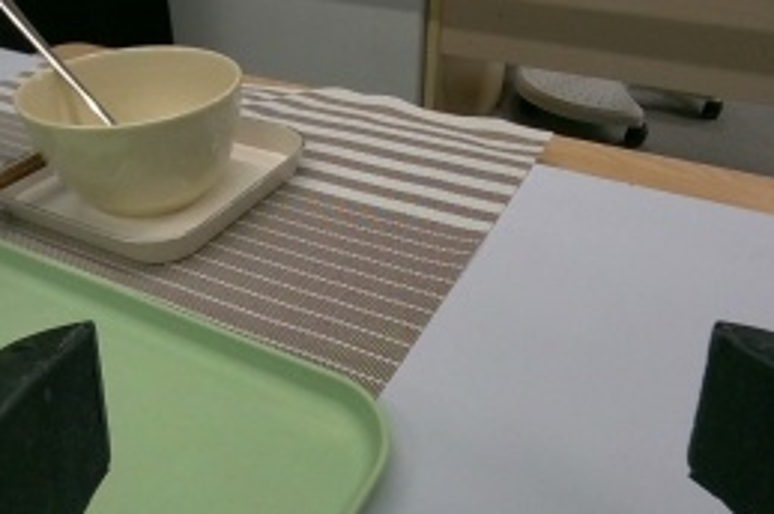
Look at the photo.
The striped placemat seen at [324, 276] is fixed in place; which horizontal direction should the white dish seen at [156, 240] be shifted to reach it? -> Right
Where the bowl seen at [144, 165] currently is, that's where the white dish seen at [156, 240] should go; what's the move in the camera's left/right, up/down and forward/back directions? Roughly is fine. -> 6 millimeters left, then 37 millimeters up, then 1 millimeter forward
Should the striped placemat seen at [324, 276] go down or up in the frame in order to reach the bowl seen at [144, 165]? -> Up
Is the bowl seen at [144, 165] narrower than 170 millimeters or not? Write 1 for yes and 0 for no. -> 1
